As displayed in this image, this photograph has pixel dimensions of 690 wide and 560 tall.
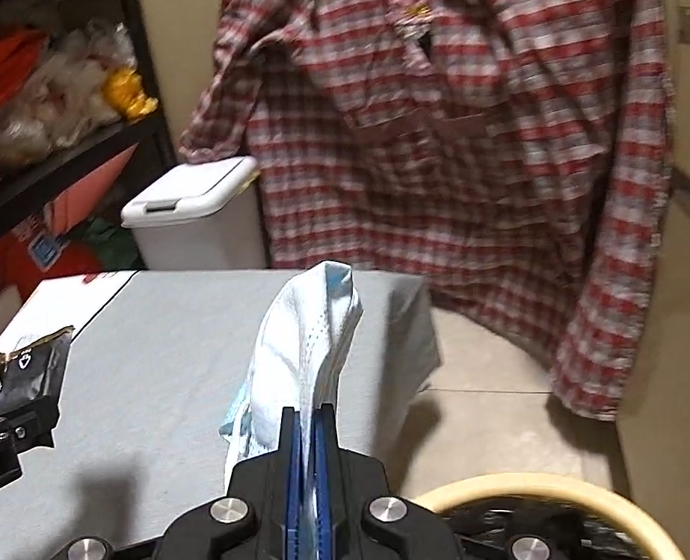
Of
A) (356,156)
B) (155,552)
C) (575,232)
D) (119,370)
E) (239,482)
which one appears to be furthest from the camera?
(356,156)

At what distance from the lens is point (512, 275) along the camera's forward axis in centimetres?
80.3

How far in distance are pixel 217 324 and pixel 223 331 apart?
0.016 m

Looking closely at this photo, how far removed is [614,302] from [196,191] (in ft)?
2.108

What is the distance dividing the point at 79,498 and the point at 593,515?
15.68 inches

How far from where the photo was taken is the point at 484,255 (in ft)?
2.692

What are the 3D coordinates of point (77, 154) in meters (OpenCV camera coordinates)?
(-0.429, -0.213, 0.637)

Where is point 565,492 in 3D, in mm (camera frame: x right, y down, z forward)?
(168, 154, 288)

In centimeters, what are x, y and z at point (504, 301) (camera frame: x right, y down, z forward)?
(30.0, 3.7, 82.9)

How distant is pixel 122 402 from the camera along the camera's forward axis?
380mm

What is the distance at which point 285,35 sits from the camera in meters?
0.722

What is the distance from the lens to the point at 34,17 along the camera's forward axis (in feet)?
2.224

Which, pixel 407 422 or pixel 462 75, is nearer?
pixel 462 75

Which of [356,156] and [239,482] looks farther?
[356,156]

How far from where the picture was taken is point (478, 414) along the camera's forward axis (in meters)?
0.718

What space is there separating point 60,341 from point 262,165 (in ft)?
2.205

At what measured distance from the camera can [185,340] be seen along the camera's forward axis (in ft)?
1.484

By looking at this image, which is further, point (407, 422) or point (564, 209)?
point (407, 422)

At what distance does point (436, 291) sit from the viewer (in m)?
0.931

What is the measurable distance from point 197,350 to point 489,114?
1.647ft

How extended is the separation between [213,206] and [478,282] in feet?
1.652

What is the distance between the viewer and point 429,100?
710mm

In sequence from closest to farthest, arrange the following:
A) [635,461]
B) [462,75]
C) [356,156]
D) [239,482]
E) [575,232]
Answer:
[239,482] < [635,461] < [575,232] < [462,75] < [356,156]
